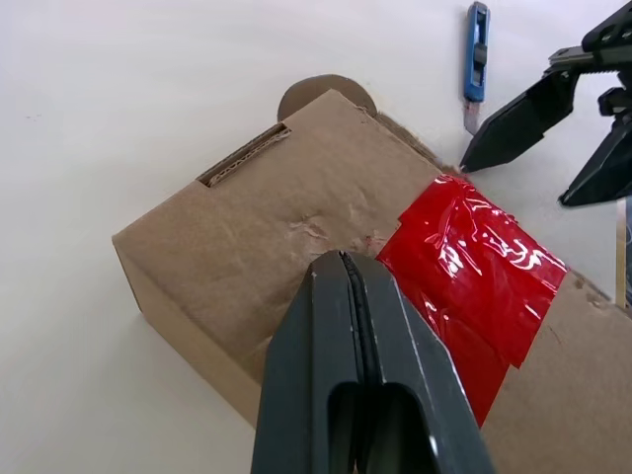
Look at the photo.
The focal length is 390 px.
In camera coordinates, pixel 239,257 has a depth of ten centimetres.
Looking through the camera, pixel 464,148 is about twenty-two centimetres away.
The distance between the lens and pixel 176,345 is twelve centimetres.
